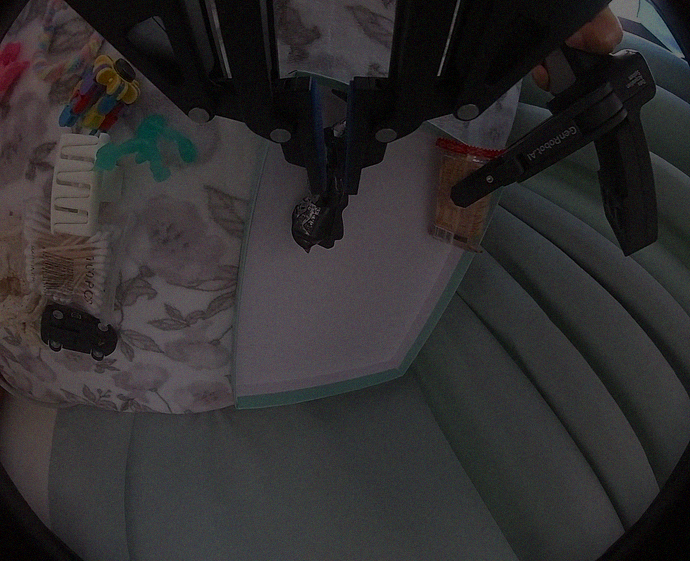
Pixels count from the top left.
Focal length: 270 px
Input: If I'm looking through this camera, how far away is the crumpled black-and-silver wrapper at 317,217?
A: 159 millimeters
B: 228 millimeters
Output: A
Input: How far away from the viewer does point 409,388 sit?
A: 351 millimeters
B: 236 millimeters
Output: A
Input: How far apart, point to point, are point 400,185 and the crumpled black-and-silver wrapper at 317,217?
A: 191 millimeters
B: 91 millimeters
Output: B
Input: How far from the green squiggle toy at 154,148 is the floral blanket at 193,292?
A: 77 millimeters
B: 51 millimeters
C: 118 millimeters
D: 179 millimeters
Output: C
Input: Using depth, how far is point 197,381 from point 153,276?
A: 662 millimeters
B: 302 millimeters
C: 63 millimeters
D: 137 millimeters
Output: D
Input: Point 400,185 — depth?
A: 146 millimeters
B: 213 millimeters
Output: B
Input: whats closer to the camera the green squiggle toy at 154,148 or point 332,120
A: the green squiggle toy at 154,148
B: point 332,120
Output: A
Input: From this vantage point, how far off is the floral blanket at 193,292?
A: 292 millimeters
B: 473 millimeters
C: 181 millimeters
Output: C
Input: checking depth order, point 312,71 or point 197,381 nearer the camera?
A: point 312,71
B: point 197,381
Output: A
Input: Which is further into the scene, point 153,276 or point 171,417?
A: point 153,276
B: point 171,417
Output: B
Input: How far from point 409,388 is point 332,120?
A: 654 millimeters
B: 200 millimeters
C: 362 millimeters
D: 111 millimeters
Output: C
